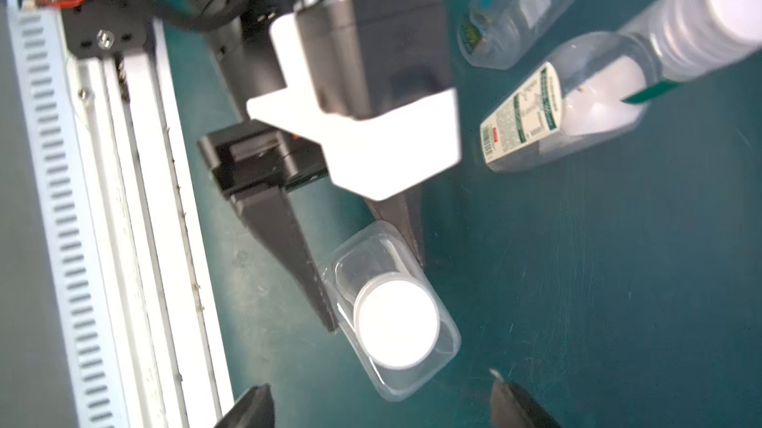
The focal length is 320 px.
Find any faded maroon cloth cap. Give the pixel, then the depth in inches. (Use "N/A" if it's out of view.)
N/A
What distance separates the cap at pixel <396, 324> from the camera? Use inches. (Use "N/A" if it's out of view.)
5.6 inches
